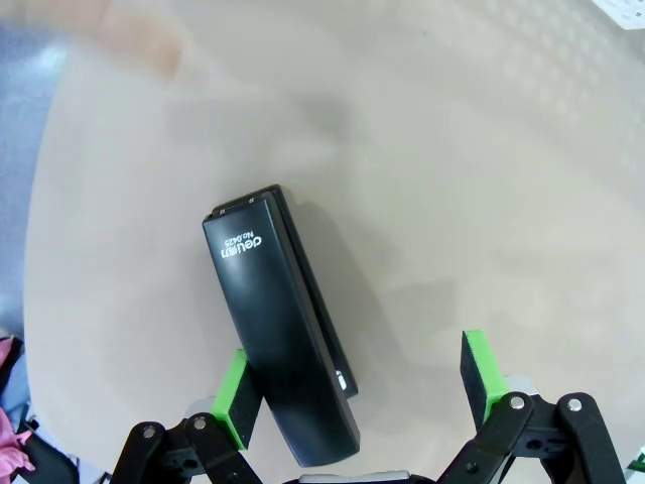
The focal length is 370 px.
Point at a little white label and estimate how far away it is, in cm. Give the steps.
Location: (247, 241)
Opposite edges: (220, 251), (259, 236)
Span in pixels = sqrt((259 - 220)**2 + (251 - 236)**2) = 42 px
Actual span ~ 1.6 cm
Distance from the camera = focal length * actual span / span in pixels = 370 * 1.6 / 42 = 14.1 cm
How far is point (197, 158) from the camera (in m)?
0.158
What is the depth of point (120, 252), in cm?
16.9
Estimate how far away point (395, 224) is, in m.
0.171
